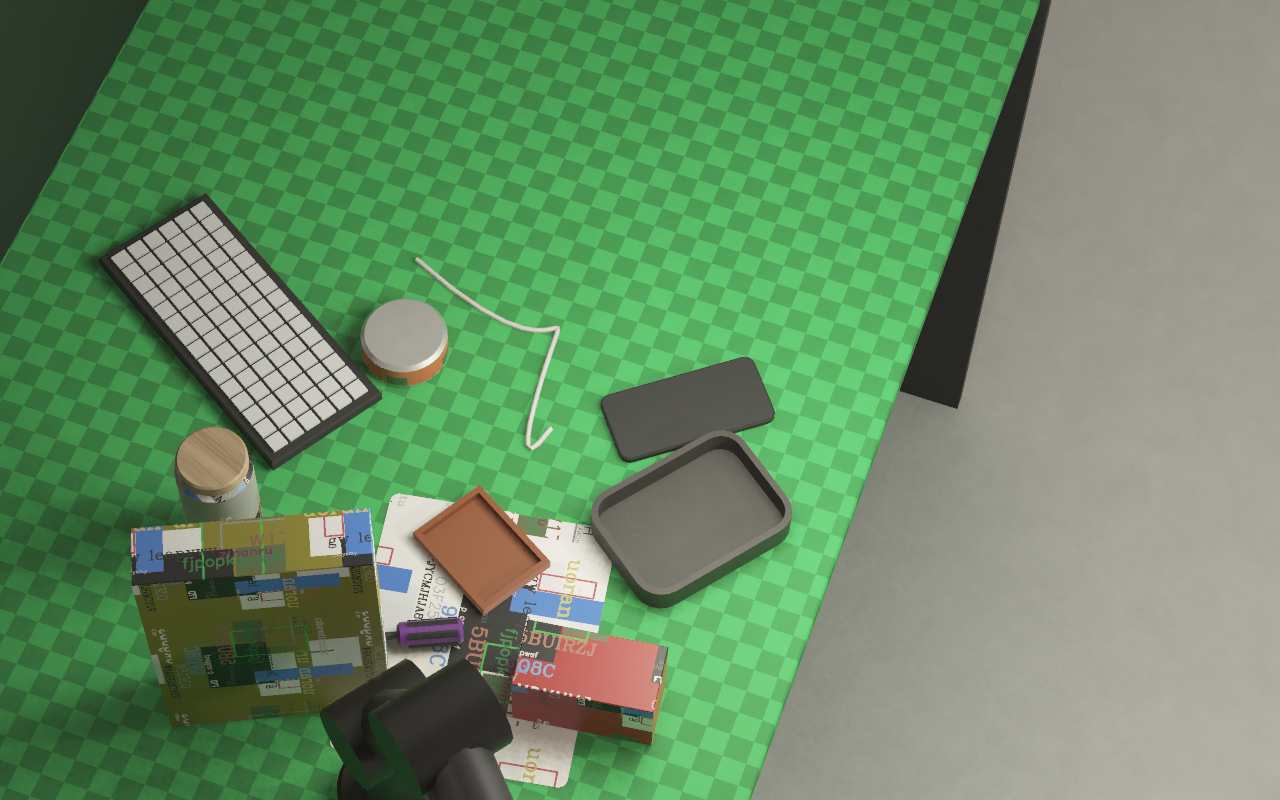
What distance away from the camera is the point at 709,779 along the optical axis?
2.655 metres

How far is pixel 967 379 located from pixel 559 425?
3.893 ft

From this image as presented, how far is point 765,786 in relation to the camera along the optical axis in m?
3.602

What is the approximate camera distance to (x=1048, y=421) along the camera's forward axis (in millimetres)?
3877

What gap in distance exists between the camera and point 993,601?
3739mm

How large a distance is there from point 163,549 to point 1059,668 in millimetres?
1574

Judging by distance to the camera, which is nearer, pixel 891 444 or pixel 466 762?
pixel 466 762

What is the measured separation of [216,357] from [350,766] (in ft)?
1.745

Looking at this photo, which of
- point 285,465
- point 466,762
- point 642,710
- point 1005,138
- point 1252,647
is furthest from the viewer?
point 1252,647

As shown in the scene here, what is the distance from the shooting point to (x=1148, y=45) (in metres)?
4.201

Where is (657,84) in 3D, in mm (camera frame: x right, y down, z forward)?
(18, -330, 3054)

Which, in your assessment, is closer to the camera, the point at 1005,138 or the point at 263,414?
the point at 263,414

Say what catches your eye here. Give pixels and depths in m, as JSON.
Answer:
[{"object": "tray", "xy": [481, 549], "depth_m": 2.766}]

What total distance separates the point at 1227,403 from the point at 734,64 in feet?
3.717

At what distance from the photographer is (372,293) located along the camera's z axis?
2914 millimetres

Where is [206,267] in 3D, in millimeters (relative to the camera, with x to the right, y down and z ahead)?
(-432, -132, 2906)

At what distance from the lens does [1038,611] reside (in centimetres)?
373.3

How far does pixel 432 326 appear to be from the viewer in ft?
9.366
